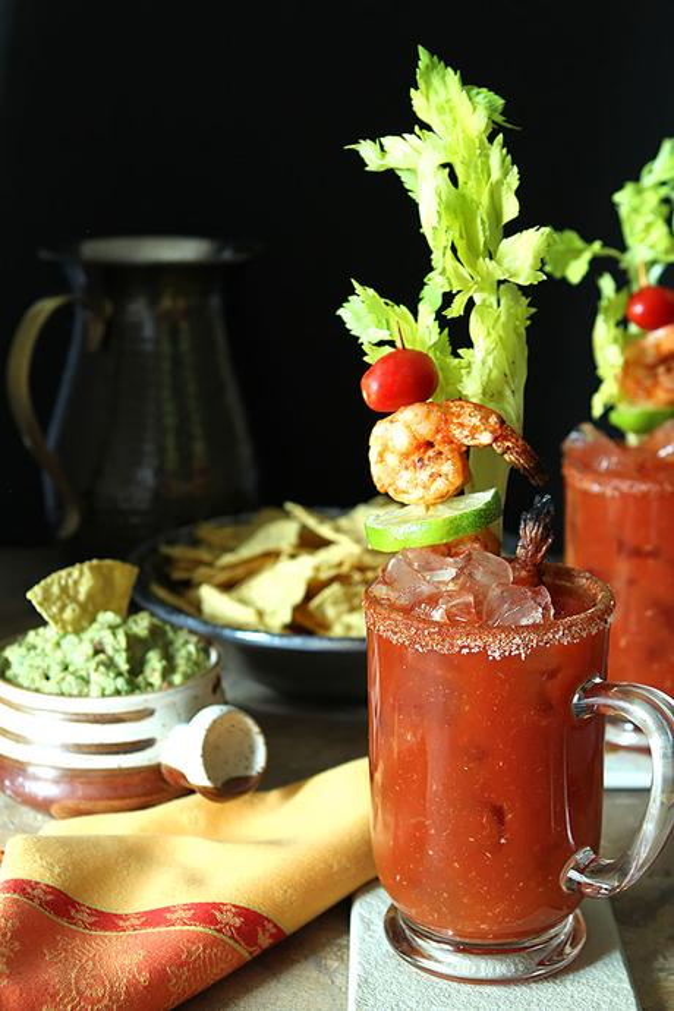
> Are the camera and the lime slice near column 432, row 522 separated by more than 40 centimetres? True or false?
True
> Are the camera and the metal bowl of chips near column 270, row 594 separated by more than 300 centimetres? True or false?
False
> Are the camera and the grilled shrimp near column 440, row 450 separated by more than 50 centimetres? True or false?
True
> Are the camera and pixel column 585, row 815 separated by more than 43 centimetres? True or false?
True
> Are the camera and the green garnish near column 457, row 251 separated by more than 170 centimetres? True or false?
False
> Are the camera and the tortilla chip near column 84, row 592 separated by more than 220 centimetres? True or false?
False
